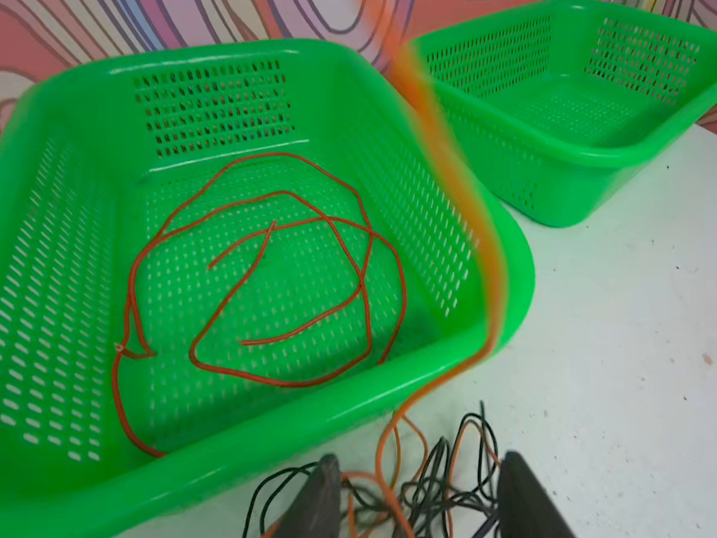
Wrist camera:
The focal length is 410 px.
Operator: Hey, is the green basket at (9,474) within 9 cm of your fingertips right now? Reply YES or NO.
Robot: NO
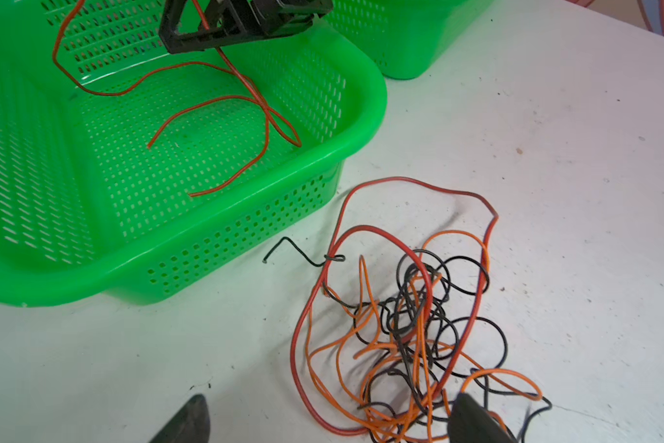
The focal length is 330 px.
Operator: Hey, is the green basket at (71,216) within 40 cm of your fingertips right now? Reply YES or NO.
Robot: YES
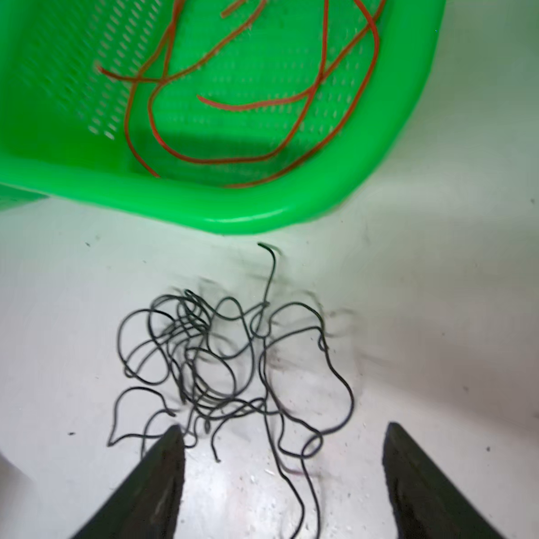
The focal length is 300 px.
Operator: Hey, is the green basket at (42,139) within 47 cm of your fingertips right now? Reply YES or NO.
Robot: YES
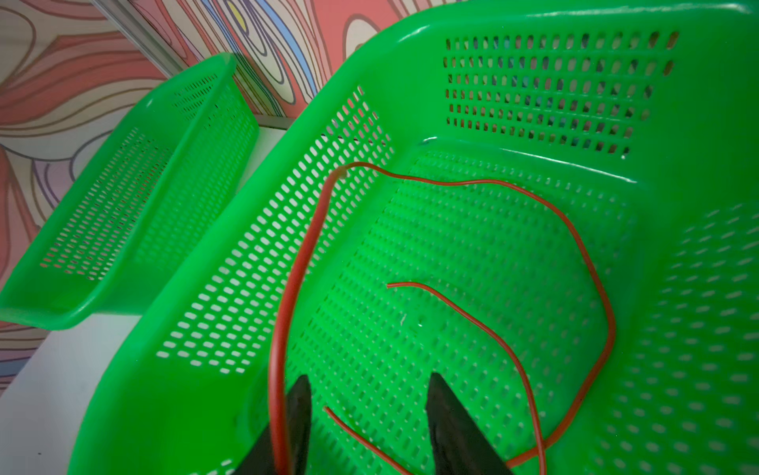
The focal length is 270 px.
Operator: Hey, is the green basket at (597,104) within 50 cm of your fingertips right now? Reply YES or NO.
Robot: YES
